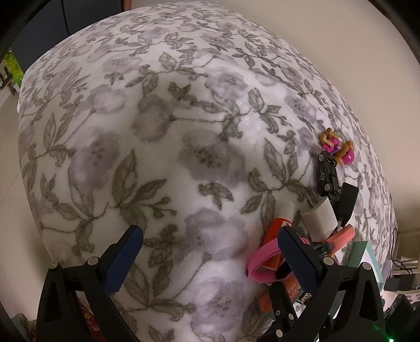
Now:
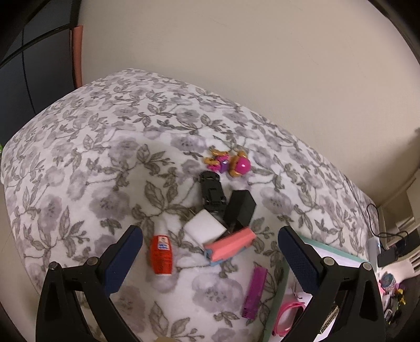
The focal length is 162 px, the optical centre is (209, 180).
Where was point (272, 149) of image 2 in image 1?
[357, 144]
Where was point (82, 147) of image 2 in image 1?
[159, 66]
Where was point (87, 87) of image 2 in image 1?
[152, 7]
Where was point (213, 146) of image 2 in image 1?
[321, 121]
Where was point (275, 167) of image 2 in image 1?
[360, 165]
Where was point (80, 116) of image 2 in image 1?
[150, 31]
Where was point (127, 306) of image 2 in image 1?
[221, 306]
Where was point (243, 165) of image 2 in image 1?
[349, 156]
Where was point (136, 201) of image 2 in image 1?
[253, 163]
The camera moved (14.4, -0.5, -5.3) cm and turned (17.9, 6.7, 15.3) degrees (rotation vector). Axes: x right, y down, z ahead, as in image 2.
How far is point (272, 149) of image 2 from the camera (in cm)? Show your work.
Match in image 1: (357, 144)
Lens distortion: too large to triangulate
Depth: about 38.5 cm
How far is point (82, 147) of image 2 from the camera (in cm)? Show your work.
Match in image 1: (159, 66)
Lens distortion: too large to triangulate
Depth: about 26.3 cm
